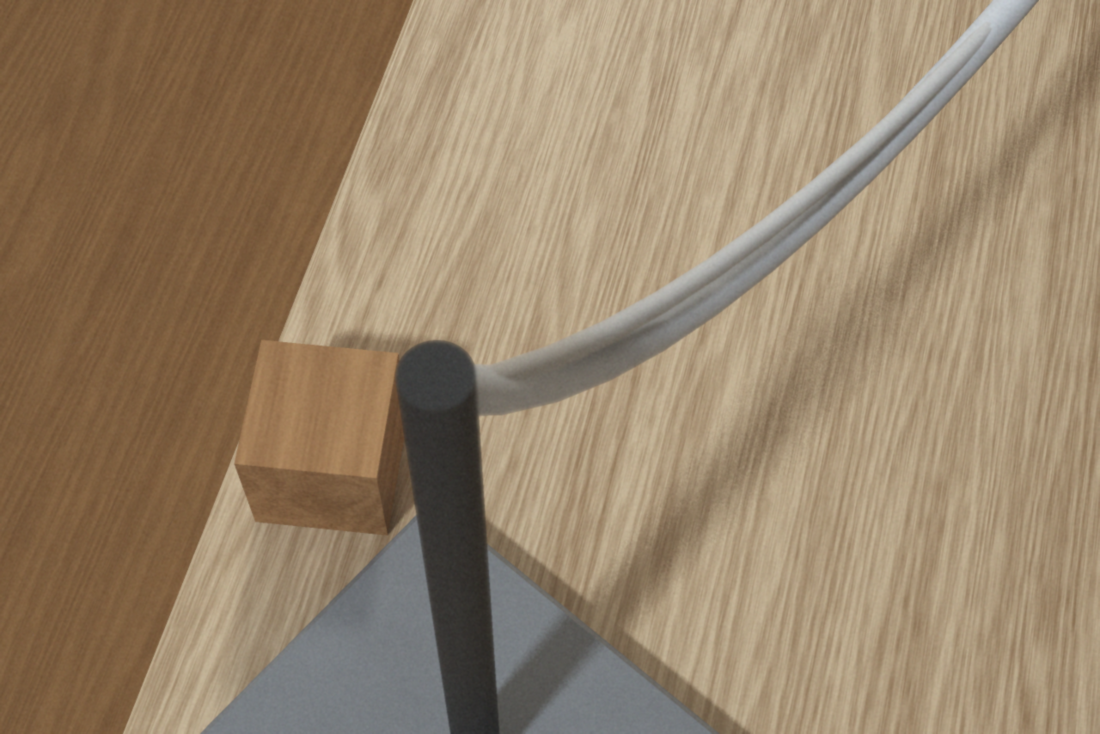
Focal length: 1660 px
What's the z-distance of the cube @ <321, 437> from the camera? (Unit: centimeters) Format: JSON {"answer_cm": 47.8}
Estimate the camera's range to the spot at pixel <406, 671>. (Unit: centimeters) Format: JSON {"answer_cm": 47.2}
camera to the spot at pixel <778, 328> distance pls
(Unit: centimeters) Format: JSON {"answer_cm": 54.5}
